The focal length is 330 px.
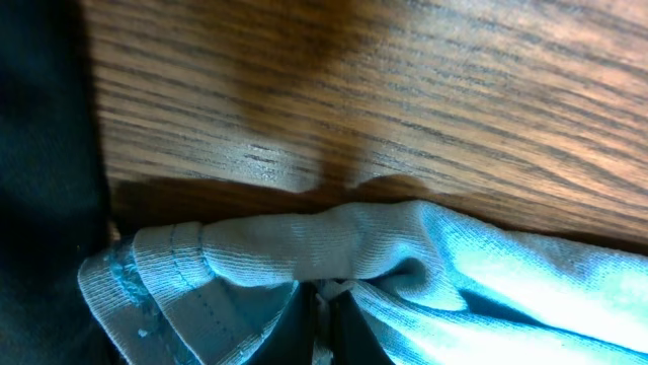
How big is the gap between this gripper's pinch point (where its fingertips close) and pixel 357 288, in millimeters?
15

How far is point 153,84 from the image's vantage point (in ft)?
0.216

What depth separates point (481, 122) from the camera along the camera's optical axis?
68mm

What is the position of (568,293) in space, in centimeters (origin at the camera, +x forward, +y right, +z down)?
(8.4, 6.3, 2.8)

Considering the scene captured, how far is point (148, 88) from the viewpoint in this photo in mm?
66

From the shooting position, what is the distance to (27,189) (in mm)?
63

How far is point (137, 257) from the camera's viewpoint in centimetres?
8.1

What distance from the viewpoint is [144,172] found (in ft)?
0.266

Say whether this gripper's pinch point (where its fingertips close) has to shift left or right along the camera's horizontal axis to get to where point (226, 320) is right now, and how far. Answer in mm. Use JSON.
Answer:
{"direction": "left", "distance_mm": 26}

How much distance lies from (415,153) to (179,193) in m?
0.060

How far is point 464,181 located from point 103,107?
83mm

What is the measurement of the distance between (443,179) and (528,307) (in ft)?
0.147

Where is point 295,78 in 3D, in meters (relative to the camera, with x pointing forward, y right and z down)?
(0.064, -0.006, -0.020)

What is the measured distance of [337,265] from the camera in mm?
82

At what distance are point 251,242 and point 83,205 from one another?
0.040 meters

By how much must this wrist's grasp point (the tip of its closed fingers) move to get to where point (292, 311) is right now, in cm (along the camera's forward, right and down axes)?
(-2.1, -0.7, -0.5)

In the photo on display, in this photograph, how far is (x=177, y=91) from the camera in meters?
0.067

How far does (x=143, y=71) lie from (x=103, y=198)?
0.131ft

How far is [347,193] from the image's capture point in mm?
83

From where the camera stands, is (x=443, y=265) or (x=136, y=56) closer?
(x=136, y=56)

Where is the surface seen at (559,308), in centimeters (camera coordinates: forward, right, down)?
(8.7, 6.3, 3.4)

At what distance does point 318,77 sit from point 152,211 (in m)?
0.060
